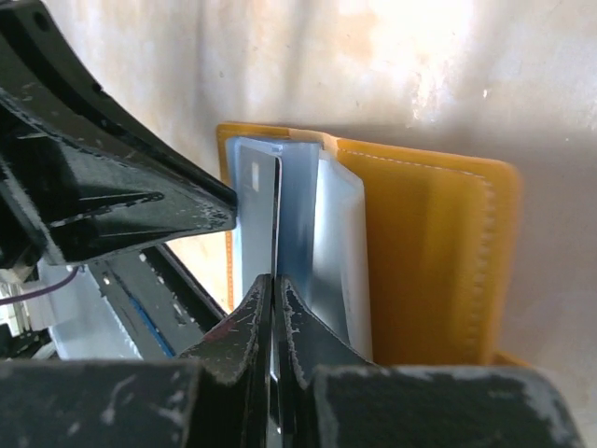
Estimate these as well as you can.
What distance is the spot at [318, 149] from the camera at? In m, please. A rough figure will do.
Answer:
0.14 metres.
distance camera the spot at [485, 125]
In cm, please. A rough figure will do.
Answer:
11 centimetres.
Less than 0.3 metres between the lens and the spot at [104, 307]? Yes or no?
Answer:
No.
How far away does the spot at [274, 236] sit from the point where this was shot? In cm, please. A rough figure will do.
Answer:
15 centimetres.
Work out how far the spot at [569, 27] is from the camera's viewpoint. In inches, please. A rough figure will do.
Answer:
4 inches.
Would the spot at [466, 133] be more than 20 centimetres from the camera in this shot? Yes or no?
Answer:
No.
